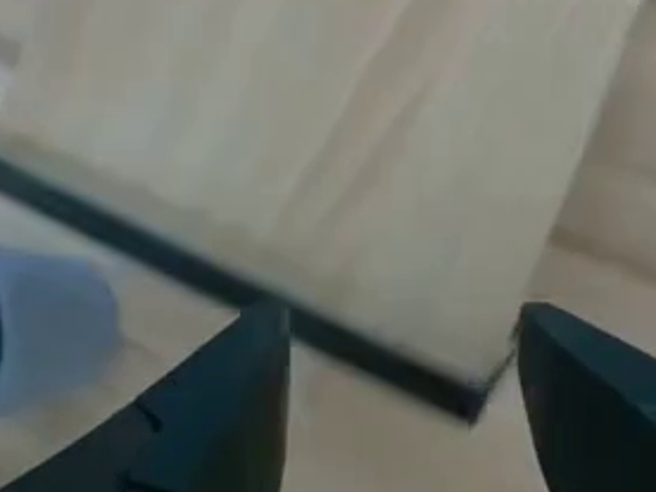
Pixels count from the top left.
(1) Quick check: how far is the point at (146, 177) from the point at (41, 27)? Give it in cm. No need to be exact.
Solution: approx 7 centimetres
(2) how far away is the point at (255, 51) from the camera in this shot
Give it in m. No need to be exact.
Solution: Approximately 0.25 metres.
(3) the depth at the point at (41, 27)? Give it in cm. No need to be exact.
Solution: Roughly 29 centimetres.
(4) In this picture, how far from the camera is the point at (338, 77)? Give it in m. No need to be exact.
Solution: Around 0.24 metres.
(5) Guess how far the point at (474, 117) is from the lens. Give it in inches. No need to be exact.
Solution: 9 inches, roughly.
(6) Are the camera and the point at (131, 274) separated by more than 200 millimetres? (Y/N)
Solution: Y
